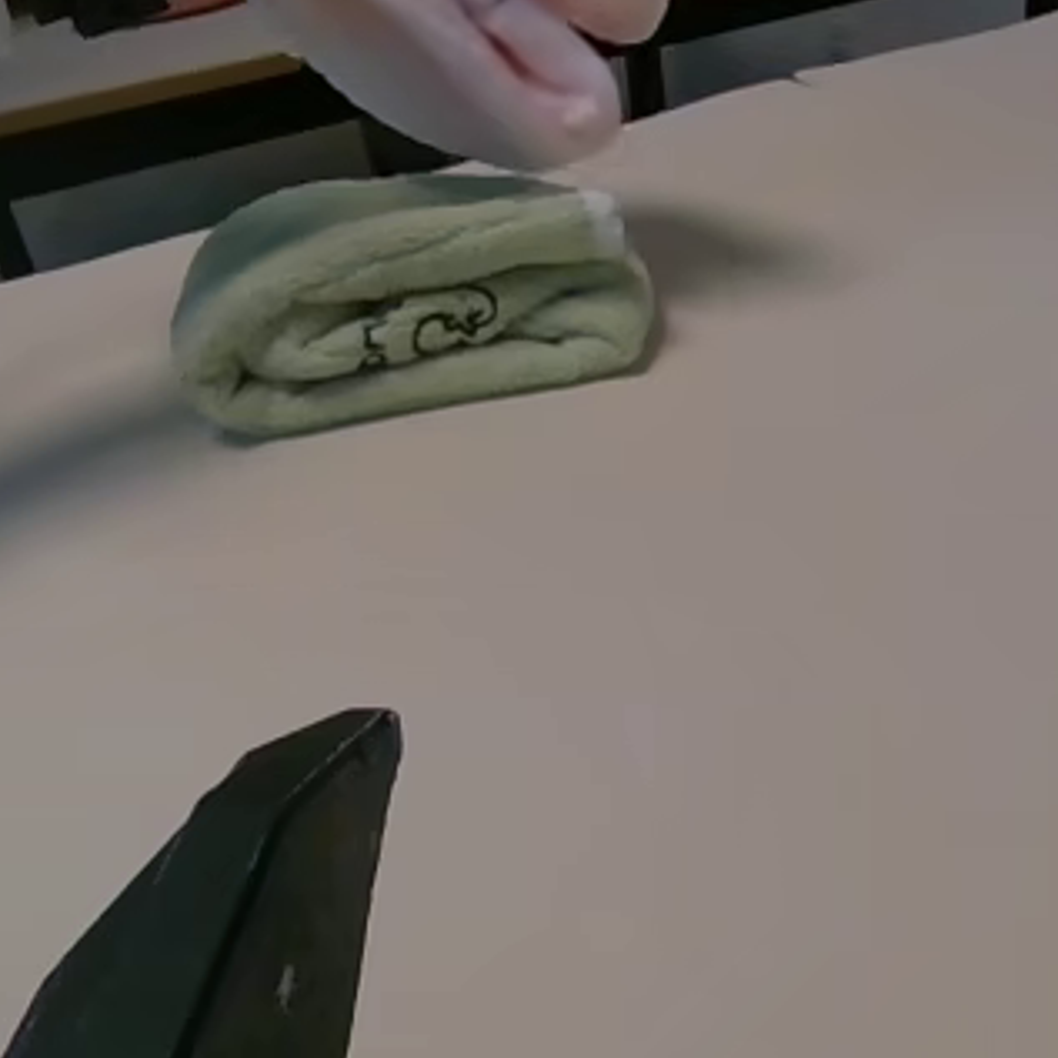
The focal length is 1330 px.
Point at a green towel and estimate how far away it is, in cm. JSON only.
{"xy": [342, 302], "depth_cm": 48.9}
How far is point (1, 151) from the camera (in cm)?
134.4
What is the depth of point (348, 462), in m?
0.456
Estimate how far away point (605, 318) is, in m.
0.501
